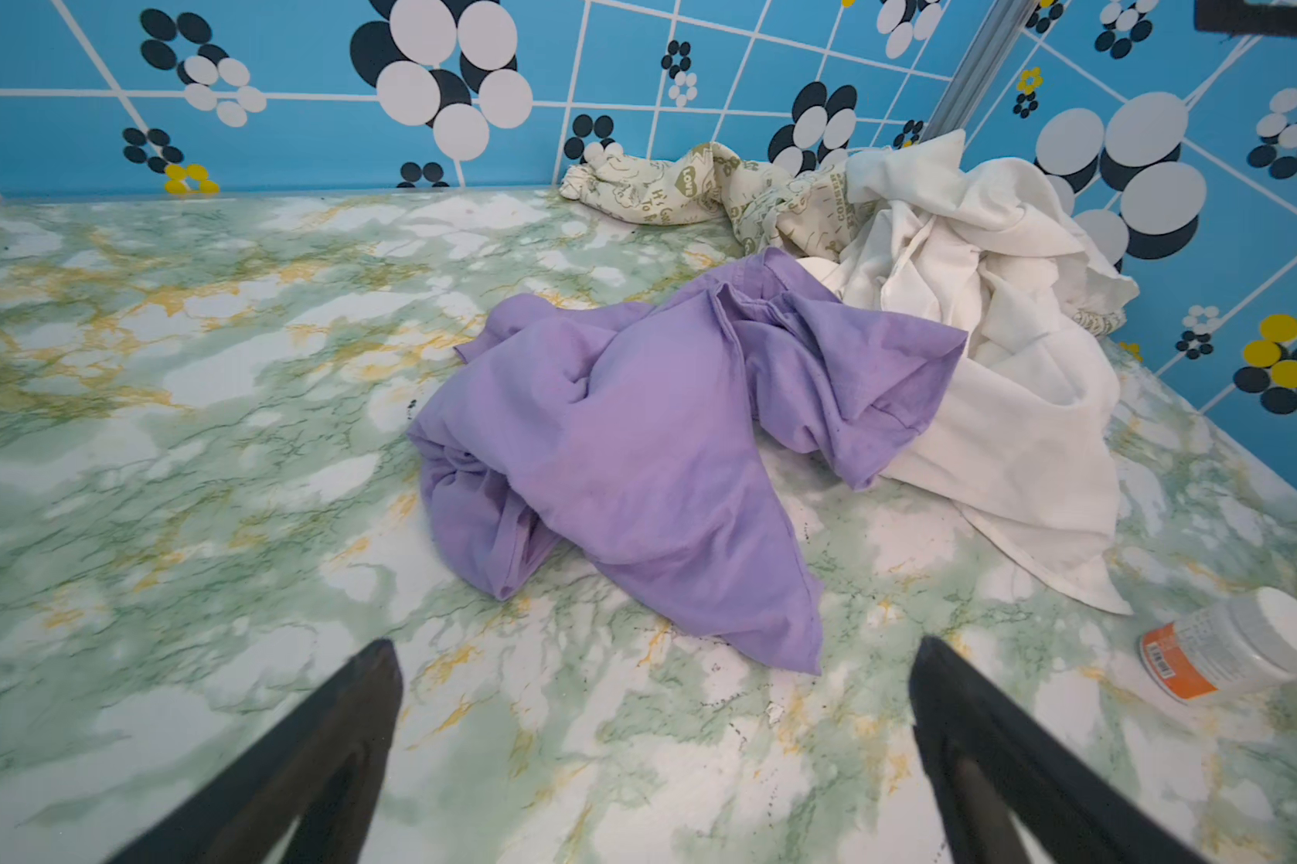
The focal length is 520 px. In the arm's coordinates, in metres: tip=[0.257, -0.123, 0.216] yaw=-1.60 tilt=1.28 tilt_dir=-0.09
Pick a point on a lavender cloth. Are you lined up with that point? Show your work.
Lavender cloth: at (586, 437)
Where the gripper would land if it went straight down: (548, 834)
Error right in the image ≈ -0.007 m (measured in the arm's xy plane; from this camera angle, the point appears right of the landing spot)
Error up in the image ≈ 0.141 m
Image right, in the arm's axes = (cos(yaw), sin(yaw)) = (cos(-1.60), sin(-1.60)) = (-0.029, -1.000)
Image up, in the arm's axes = (-sin(yaw), cos(yaw)) = (1.000, -0.029)
Move = error right * image right + error up * image up = -0.007 * (-0.029, -1.000) + 0.141 * (1.000, -0.029) = (0.141, 0.003) m
Target = tip + move = (0.257, -0.123) + (0.141, 0.003) = (0.398, -0.120) m
Distance to move = sqrt(0.141^2 + 0.003^2) = 0.141 m
Lined up (within 0.02 m)? 0.141 >= 0.02, so no
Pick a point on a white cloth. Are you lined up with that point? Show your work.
White cloth: at (972, 253)
Where the gripper would land if it went straight down: (548, 834)
Error right in the image ≈ 0.278 m
Error up in the image ≈ 0.320 m
Image right, in the arm's axes = (cos(yaw), sin(yaw)) = (cos(-1.60), sin(-1.60)) = (-0.029, -1.000)
Image up, in the arm's axes = (-sin(yaw), cos(yaw)) = (1.000, -0.029)
Move = error right * image right + error up * image up = 0.278 * (-0.029, -1.000) + 0.320 * (1.000, -0.029) = (0.312, -0.287) m
Target = tip + move = (0.257, -0.123) + (0.312, -0.287) = (0.569, -0.410) m
Distance to move = sqrt(0.312^2 + (-0.287)^2) = 0.424 m
Lined up (within 0.02 m)? 0.424 >= 0.02, so no
